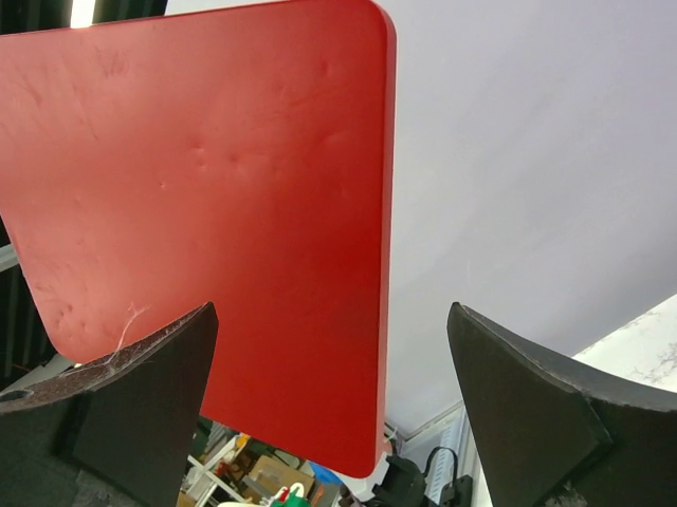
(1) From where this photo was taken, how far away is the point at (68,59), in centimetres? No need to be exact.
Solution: Around 19 cm.
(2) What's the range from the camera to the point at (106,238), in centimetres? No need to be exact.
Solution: It's 23 cm away.
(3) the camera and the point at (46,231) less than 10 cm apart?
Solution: No.
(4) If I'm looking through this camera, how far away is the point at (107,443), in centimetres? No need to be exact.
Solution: About 8 cm from the camera.
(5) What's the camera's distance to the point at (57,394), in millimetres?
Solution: Approximately 71 mm.
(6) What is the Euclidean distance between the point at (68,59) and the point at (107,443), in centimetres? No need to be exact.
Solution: ~19 cm
